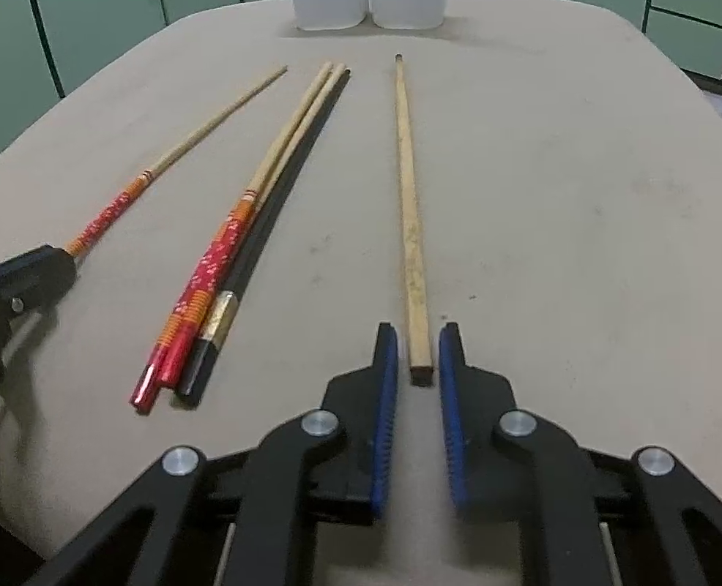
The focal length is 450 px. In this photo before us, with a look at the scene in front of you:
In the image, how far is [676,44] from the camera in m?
1.221

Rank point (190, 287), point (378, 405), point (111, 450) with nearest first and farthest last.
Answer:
1. point (378, 405)
2. point (111, 450)
3. point (190, 287)

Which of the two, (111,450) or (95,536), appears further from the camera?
(111,450)

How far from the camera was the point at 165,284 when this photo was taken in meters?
0.165

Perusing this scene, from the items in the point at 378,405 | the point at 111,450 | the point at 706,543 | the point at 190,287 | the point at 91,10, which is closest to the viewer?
the point at 706,543

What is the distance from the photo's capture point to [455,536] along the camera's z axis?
97 millimetres

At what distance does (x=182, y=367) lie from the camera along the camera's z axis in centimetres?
13.3

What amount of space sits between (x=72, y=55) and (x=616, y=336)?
1.670 meters

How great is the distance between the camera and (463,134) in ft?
0.699

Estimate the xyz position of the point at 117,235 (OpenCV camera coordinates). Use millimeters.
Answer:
(-115, -23, 188)

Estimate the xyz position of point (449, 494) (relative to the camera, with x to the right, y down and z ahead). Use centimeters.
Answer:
(2.1, 5.2, 10.5)

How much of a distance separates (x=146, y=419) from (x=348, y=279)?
0.084 m

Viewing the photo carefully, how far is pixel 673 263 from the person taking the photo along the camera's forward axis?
0.463ft

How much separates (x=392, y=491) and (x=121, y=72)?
1.470 ft

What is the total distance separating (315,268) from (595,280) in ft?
0.328

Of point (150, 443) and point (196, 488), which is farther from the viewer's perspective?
point (150, 443)

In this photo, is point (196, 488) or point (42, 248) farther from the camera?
point (42, 248)

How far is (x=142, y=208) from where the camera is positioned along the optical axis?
20.1cm

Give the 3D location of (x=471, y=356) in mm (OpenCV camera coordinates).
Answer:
(33, 19, 131)

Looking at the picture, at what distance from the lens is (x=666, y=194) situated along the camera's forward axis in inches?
6.58

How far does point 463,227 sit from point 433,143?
0.212 feet

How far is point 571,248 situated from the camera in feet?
0.504

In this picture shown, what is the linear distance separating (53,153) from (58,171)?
0.129ft
